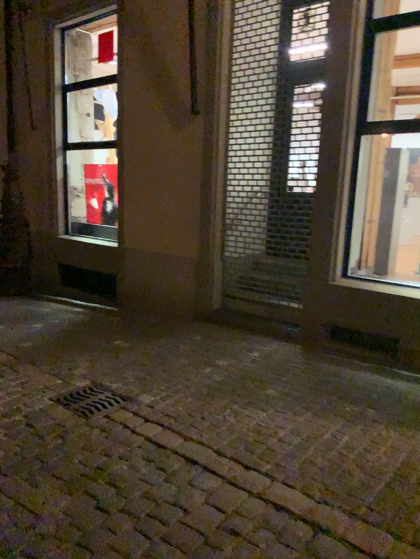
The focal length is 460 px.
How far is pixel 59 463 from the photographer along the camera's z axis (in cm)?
254

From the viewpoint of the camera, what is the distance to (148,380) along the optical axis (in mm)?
3684

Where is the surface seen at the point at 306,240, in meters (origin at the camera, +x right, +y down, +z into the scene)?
(0.96, -0.33, 4.57)

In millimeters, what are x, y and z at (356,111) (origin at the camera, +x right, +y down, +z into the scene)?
(1312, -1444, 4121)

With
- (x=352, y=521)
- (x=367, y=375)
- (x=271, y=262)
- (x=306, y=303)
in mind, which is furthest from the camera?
(x=271, y=262)

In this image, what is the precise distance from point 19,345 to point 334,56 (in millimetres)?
3960

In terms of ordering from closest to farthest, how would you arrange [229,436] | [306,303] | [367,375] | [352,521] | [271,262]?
[352,521] < [229,436] < [367,375] < [306,303] < [271,262]

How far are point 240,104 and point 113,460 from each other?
3761 mm

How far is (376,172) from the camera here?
162 inches

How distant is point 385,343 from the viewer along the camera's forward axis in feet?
13.3

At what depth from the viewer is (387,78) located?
3.94 m

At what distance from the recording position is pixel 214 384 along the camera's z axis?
3.56 m

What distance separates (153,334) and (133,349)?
452 millimetres

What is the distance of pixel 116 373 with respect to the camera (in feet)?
12.6

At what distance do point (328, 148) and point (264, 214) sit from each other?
101cm

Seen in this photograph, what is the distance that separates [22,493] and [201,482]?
0.88 metres

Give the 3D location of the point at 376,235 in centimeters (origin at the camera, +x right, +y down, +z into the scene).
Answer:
(151, -34, 419)

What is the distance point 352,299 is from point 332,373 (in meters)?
0.78

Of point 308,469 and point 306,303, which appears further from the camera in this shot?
point 306,303

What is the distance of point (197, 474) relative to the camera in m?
2.45

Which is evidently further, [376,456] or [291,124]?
[291,124]

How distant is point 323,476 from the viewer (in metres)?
2.39
